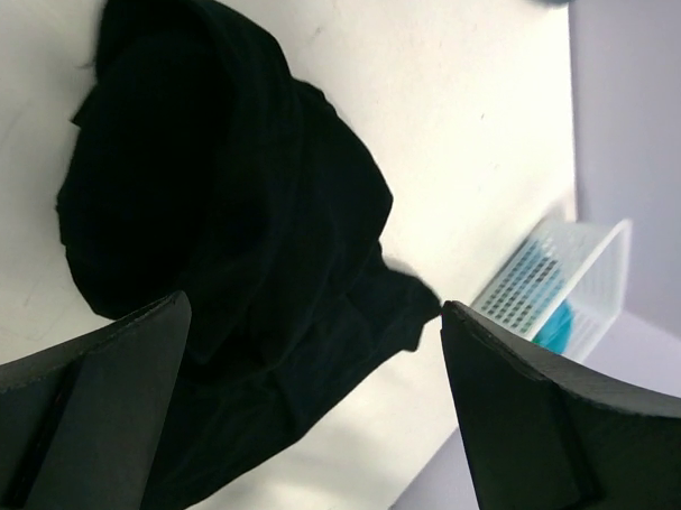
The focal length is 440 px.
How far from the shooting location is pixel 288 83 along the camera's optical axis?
0.742 ft

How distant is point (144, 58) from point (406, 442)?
72.7 centimetres

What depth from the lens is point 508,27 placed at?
1.362 ft

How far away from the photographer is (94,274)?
0.851 feet

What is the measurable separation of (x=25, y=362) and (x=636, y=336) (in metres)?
1.069

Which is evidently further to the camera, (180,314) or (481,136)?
(481,136)

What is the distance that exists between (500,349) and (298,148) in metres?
0.166

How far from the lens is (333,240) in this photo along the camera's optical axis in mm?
300

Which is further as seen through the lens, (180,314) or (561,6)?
(561,6)

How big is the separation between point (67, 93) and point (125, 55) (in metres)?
0.049

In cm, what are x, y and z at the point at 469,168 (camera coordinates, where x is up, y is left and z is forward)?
(9.5, -14.1, 48.4)

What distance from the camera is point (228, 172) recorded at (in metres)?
0.210

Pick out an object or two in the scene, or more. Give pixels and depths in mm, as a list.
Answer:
- black cloth [221, 231]: 226 mm

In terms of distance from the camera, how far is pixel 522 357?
0.312 feet

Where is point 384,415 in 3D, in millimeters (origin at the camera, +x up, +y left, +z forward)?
(-237, -64, 648)

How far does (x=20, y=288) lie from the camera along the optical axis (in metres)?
0.253

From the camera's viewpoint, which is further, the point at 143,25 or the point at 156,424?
the point at 143,25

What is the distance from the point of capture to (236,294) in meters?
0.261
